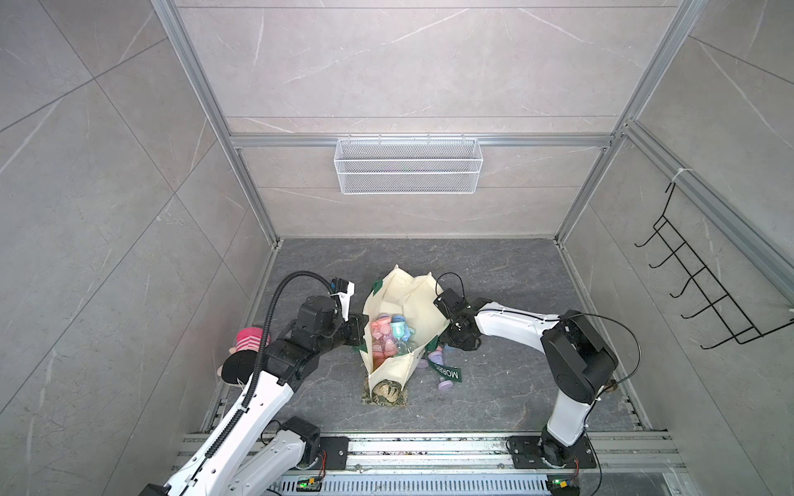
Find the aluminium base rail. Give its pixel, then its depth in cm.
(382, 464), 74.3 cm
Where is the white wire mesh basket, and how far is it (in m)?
(437, 171), 0.956 m
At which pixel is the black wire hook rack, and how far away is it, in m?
(744, 329), 0.594 m
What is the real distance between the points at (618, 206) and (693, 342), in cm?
44.6
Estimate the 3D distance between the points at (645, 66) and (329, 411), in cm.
125.5
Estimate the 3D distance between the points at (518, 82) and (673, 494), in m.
1.086
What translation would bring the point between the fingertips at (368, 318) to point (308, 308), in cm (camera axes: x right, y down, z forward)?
-8.1, -5.5, -21.6
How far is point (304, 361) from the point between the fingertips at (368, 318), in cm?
25.5
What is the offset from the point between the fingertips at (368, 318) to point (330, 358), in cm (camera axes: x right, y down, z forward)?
-13.5, 15.2, 16.5
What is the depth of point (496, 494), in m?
0.702
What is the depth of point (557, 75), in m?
0.824
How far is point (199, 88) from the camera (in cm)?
80.7
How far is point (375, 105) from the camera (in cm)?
86.4
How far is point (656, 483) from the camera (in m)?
0.718
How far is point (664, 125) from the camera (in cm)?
79.6
